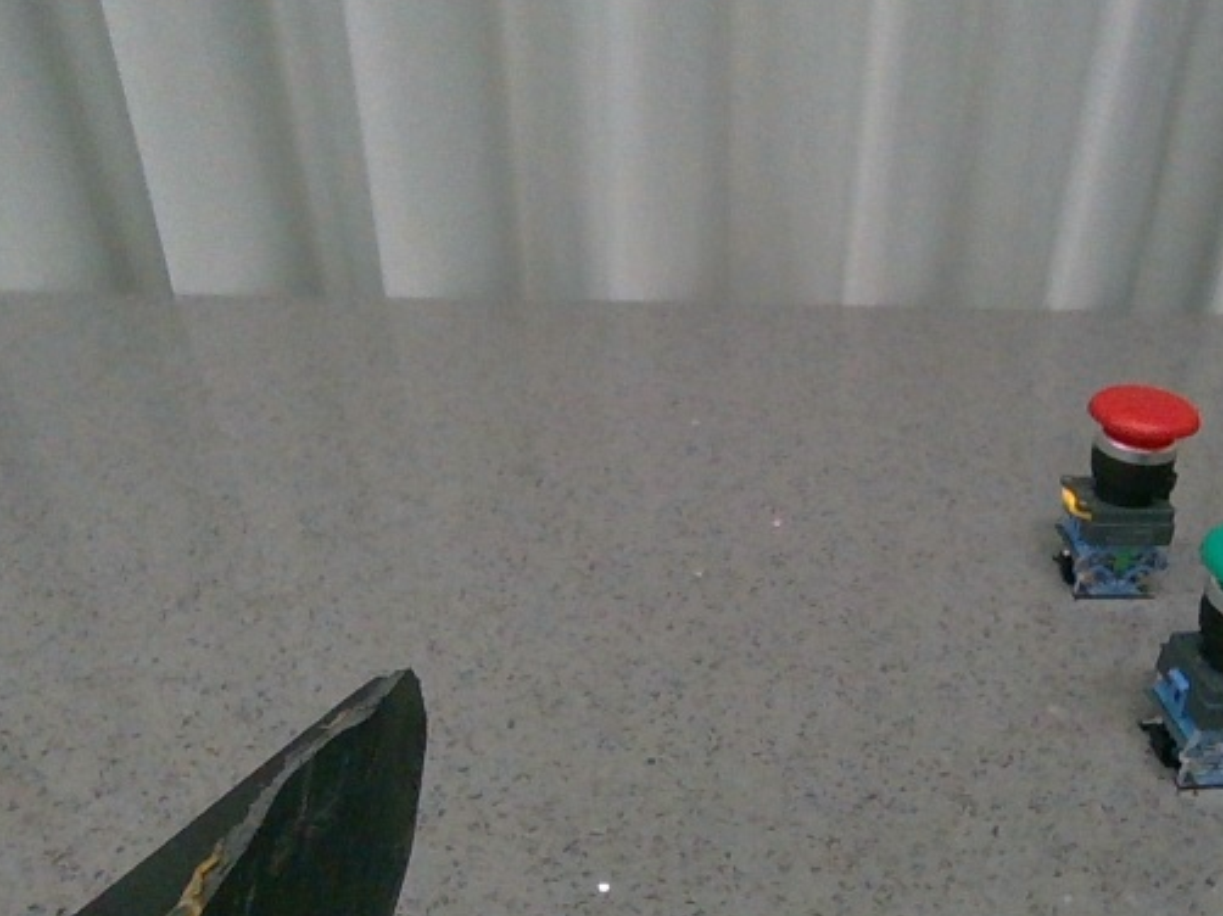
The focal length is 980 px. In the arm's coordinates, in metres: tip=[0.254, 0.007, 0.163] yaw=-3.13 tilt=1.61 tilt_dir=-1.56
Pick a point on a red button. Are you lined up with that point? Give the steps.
Red button: at (1134, 488)
Going straight down, the gripper lands: below the image
Offset right in the image ~ 0.146 m
Offset up in the image ~ 0.231 m
Image right, in the arm's axes = (cos(yaw), sin(yaw)) = (cos(-3.13), sin(-3.13)) = (-1.000, -0.012)
Image up, in the arm's axes = (-sin(yaw), cos(yaw)) = (0.012, -1.000)
Move = offset right * image right + offset up * image up = 0.146 * (-1.000, -0.012) + 0.231 * (0.012, -1.000) = (-0.143, -0.233) m
New position = tip + move = (0.254, 0.007) + (-0.143, -0.233) = (0.111, -0.226) m
Distance to move = sqrt((-0.143)**2 + (-0.233)**2) = 0.273 m
Lined up (within 0.02 m)? 0.273 >= 0.02, so no
